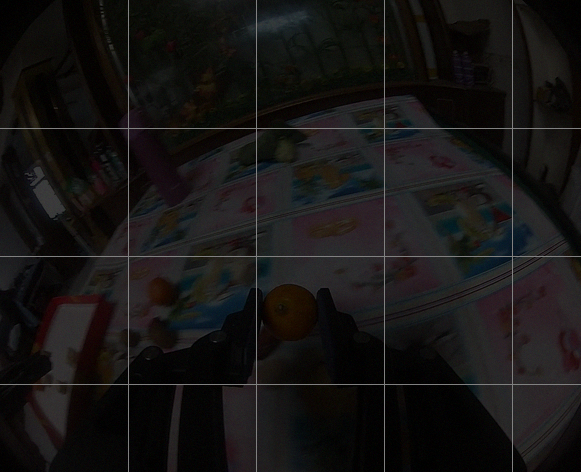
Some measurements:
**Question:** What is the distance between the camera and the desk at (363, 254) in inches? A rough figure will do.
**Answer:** 8 inches

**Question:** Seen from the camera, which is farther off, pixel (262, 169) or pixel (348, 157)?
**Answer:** pixel (262, 169)

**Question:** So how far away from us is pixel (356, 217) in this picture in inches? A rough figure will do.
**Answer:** 9 inches

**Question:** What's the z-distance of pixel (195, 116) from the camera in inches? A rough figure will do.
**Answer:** 44 inches

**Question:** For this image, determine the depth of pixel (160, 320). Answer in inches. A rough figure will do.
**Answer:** 8 inches

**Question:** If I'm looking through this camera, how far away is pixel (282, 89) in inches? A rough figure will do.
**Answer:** 42 inches

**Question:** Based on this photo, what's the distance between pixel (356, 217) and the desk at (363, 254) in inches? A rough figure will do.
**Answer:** 2 inches

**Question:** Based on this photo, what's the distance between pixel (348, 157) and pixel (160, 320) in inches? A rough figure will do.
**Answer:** 14 inches

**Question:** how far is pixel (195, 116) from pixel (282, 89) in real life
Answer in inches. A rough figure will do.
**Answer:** 21 inches

